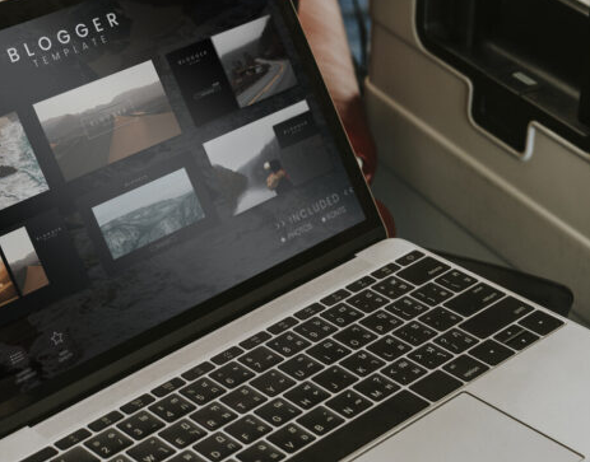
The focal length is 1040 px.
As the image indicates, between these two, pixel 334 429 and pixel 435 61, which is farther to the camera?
pixel 435 61

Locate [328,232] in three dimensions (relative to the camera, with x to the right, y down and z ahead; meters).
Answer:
(0.02, 0.00, 0.63)

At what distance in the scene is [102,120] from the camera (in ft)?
1.86

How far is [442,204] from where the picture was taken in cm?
76

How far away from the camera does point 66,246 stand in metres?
0.55

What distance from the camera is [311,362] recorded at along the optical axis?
551 millimetres

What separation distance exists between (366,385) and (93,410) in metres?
0.14

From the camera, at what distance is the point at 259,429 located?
1.66 ft

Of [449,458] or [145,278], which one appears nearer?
[449,458]

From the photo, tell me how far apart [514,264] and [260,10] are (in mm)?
240

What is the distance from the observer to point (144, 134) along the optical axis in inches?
22.9

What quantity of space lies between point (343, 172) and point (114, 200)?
0.15 m

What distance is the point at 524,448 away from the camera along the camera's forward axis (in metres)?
0.49

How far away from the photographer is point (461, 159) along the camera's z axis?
0.72 metres

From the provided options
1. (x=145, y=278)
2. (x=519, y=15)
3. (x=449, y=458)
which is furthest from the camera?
(x=519, y=15)

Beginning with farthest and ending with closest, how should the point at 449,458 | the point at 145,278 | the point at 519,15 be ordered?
the point at 519,15 → the point at 145,278 → the point at 449,458

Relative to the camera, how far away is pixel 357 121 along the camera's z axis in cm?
82

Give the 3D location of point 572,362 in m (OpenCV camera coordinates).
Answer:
(0.15, 0.07, 0.54)

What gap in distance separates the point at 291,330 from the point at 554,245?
0.61 feet

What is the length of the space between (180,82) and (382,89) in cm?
24

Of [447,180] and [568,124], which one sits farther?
[447,180]

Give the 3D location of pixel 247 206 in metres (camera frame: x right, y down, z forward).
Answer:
(-0.03, -0.01, 0.61)

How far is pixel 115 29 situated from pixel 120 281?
14 centimetres
